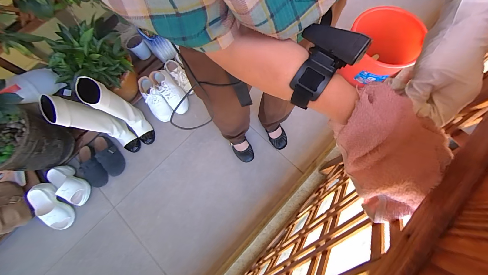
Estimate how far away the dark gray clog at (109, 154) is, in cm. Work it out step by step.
Edge pixels: (95, 139), (122, 172)
Real span parallel to the image plane ≈ 23.1 cm
Apparent span = √((122 − 95)² + (172 − 139)²) = 43 px
Focal length ≈ 210 px
Depth = focal length × real span / apparent span = 210 × 23.1 / 43 = 112.8 cm
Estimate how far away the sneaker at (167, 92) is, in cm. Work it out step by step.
Edge pixels: (153, 71), (186, 112)
Real span parallel to the image plane ≈ 29.7 cm
Apparent span = √((186 − 153)² + (112 − 71)²) = 53 px
Depth = focal length × real span / apparent span = 210 × 29.7 / 53 = 117.7 cm
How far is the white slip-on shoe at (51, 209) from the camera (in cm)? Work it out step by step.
Edge pixels: (32, 187), (68, 227)
Real span parallel to the image plane ≈ 26.5 cm
Apparent span = √((68 − 32)² + (227 − 187)²) = 54 px
Depth = focal length × real span / apparent span = 210 × 26.5 / 54 = 103.1 cm
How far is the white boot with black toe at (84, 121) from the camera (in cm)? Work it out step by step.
Edge pixels: (39, 105), (140, 141)
Real span parallel to the image plane ≈ 50.7 cm
Apparent span = √((140 − 39)² + (141 − 105)²) = 107 px
Depth = focal length × real span / apparent span = 210 × 50.7 / 107 = 99.5 cm
